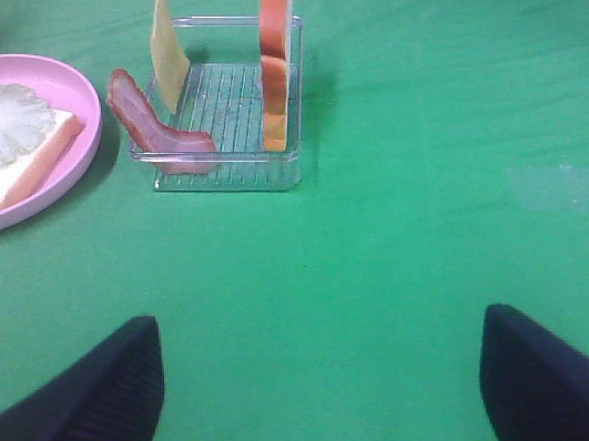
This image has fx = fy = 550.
the camera and point [496, 416] more than 6 cm apart?
(A) No
(B) Yes
(B) Yes
If you measured from the camera, would point [475, 404] or point [529, 104] be closer?
(A) point [529, 104]
(B) point [475, 404]
(B) point [475, 404]
Which one is farther, camera-wise: point [372, 29] or point [286, 373]?
(A) point [372, 29]
(B) point [286, 373]
(A) point [372, 29]
Compare the depth of point [230, 362] and point [170, 174]; which is closer to the camera?
(A) point [230, 362]
(B) point [170, 174]
(A) point [230, 362]
What is the true 3D distance from point [230, 362] to point [496, 416]?
(A) 16.7 cm
(B) 46.9 cm
(C) 28.0 cm
(D) 78.7 cm
(C) 28.0 cm
Please determine how far apart point [170, 174] and point [475, 404] are.
(A) 52.3 cm
(B) 92.9 cm
(C) 29.4 cm
(C) 29.4 cm
how far point [286, 373] from point [529, 104]
(A) 34.7 cm
(B) 64.7 cm
(A) 34.7 cm
